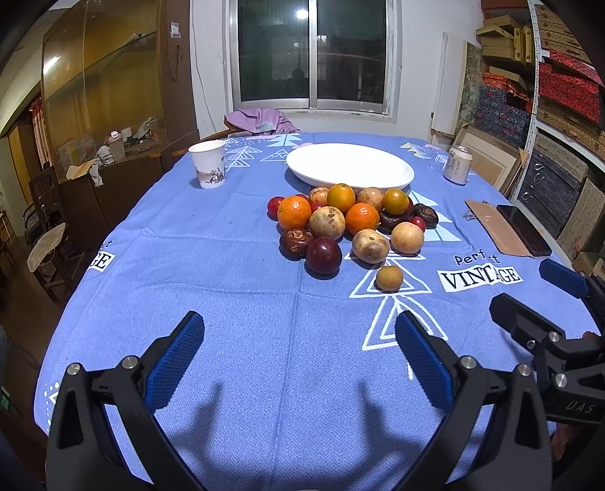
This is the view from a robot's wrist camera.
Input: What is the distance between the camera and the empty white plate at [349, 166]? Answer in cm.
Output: 48.1 cm
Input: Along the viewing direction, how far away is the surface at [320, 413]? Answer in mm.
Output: 139 mm
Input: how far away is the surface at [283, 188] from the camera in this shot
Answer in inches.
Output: 16.2 in
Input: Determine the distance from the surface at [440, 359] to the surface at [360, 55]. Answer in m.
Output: 1.813 m
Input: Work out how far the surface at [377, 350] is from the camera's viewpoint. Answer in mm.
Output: 177 mm
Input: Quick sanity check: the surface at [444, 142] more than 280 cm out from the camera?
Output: Nope
